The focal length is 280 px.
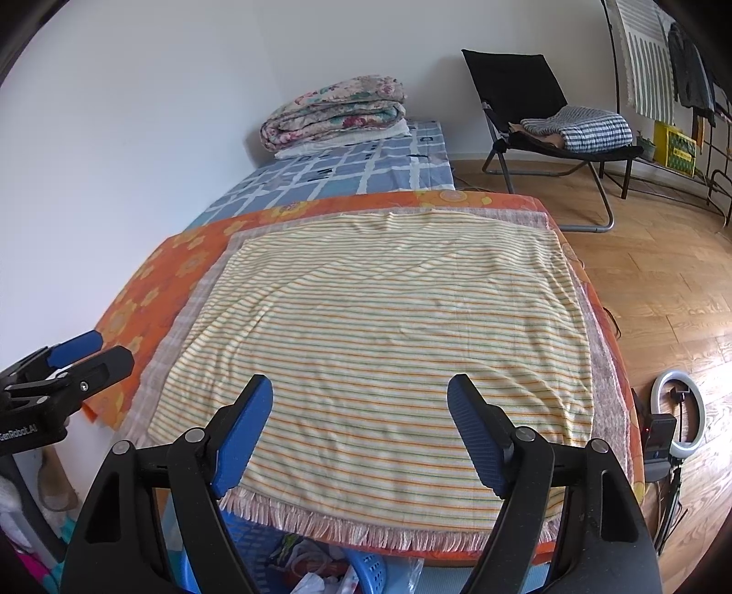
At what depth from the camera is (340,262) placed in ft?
1.403

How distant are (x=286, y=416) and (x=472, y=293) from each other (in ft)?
0.858

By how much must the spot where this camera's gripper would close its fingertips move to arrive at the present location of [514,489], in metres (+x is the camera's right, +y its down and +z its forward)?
(0.036, 0.009, -0.080)

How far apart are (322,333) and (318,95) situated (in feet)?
4.021

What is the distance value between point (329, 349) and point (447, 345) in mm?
133

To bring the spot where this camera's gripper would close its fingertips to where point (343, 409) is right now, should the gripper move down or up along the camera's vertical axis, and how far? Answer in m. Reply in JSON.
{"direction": "down", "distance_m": 0.068}

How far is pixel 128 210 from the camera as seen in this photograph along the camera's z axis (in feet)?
2.273

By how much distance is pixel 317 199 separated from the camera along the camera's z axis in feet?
2.211

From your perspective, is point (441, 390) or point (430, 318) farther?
point (430, 318)

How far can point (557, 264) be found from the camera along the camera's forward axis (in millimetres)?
340

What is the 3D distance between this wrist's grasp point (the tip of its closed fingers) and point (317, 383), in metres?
0.174

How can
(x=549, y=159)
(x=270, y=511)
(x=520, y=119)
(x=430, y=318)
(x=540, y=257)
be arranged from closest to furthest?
(x=270, y=511) → (x=430, y=318) → (x=540, y=257) → (x=520, y=119) → (x=549, y=159)

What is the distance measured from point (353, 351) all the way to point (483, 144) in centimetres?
175.2

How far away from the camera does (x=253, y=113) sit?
1.267 metres

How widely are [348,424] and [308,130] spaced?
134.5 centimetres

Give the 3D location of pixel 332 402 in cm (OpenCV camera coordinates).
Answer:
(-2.8, 10.0, 27.1)

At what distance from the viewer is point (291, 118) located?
44.50 inches

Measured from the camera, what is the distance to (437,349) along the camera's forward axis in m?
0.291

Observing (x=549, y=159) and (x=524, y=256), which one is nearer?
(x=524, y=256)

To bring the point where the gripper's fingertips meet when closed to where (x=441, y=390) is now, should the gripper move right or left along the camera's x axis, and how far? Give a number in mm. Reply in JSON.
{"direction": "right", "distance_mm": 78}

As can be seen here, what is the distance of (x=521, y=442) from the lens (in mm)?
65

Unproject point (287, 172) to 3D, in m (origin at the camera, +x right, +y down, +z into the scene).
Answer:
(-0.302, -0.546, 1.057)

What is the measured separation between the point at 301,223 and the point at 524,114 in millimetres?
1303

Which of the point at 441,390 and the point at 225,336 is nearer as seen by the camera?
the point at 441,390

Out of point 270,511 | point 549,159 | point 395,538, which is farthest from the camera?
point 549,159

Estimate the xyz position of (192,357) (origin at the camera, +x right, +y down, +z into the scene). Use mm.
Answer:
(-242, 78, 350)

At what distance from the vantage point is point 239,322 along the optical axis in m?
0.381
